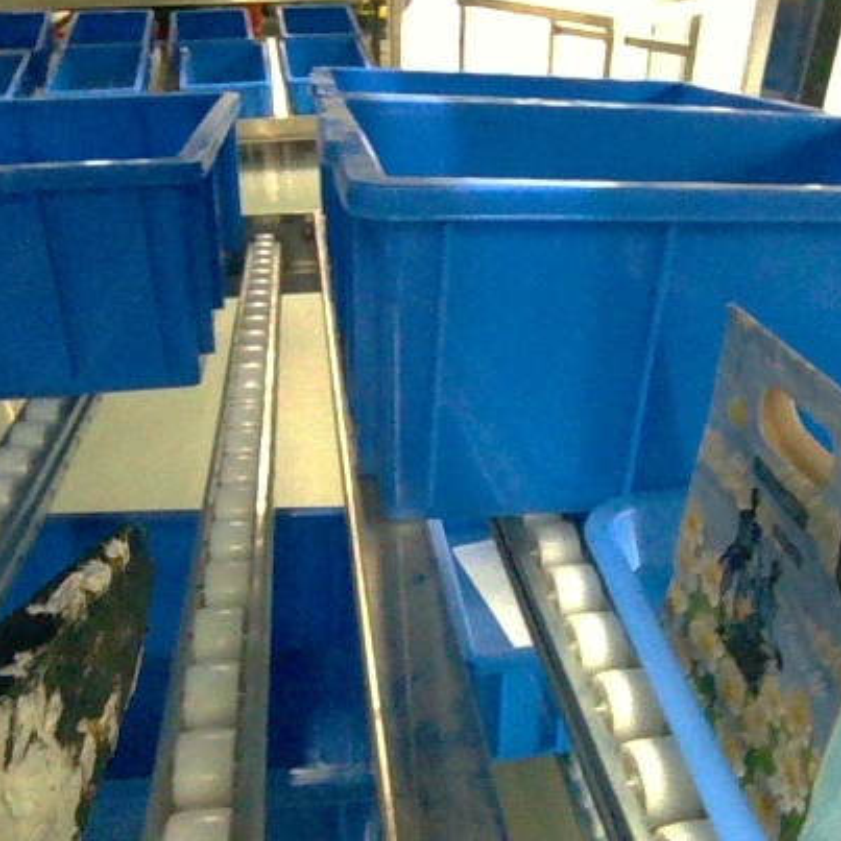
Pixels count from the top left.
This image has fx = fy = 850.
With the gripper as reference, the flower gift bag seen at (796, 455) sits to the right.
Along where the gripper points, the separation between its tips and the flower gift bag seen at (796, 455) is 142 mm.
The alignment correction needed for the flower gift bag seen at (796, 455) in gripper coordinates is 106 mm right and 93 mm down.
